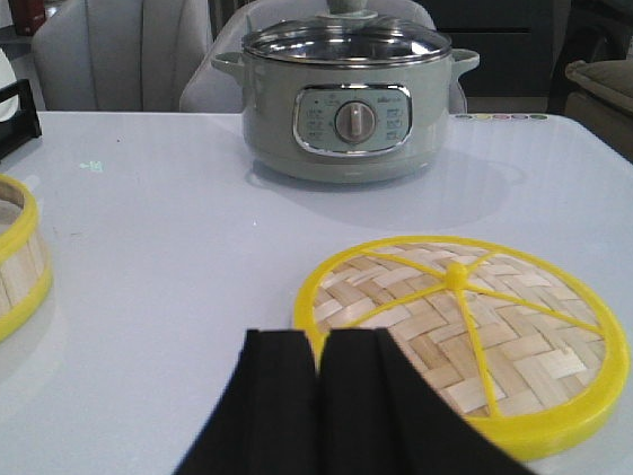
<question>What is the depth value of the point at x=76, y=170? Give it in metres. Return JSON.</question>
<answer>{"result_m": 0.664}</answer>
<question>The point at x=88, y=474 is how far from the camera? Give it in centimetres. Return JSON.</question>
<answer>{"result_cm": 29.8}</answer>
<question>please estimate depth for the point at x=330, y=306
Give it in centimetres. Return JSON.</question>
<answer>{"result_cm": 38.8}</answer>
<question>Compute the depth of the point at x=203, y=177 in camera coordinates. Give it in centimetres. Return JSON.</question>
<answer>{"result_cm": 64.8}</answer>
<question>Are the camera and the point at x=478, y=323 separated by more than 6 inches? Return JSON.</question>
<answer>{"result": true}</answer>
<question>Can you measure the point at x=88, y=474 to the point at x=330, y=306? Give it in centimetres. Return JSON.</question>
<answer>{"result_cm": 17.5}</answer>
